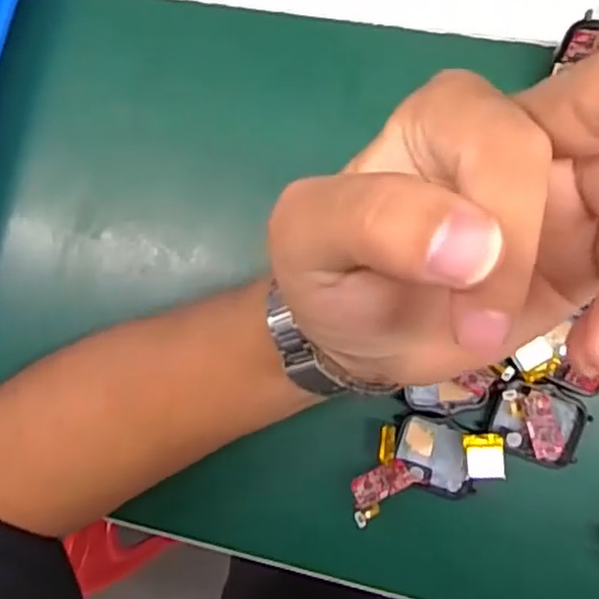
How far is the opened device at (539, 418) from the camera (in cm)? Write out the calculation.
Edge pixels: (492, 404), (581, 436)
Actual span ≈ 4.8 cm
Apparent span = √((581 − 492)² + (436 − 404)²) = 95 px
Focal length ≈ 670 px
Distance = focal length × actual span / apparent span = 670 × 4.8 / 95 = 33.9 cm
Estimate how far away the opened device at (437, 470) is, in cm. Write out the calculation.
Edge pixels: (350, 487), (502, 437)
Actual span ≈ 8.2 cm
Apparent span = √((502 − 350)² + (487 − 437)²) = 160 px
Distance = focal length × actual span / apparent span = 670 × 8.2 / 160 = 34.3 cm
